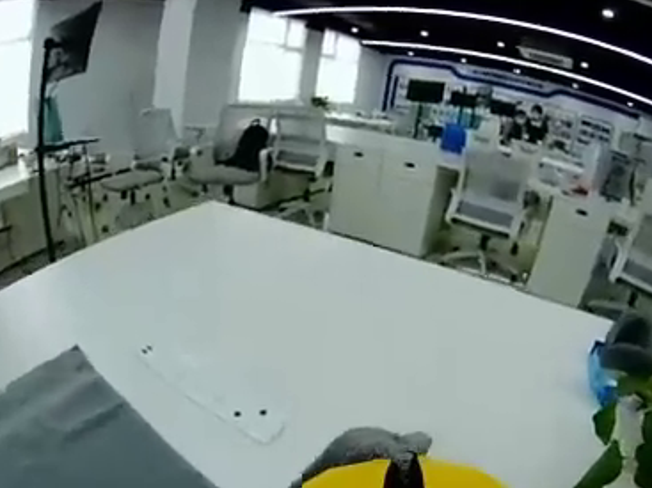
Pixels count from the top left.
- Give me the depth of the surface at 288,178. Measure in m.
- 3.7 m
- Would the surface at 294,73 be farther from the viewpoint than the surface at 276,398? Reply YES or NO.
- YES
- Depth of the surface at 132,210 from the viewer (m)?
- 3.3 m
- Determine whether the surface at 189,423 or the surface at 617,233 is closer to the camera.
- the surface at 189,423
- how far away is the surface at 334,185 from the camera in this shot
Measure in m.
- 3.0 m
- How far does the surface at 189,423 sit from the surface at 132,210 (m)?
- 3.4 m
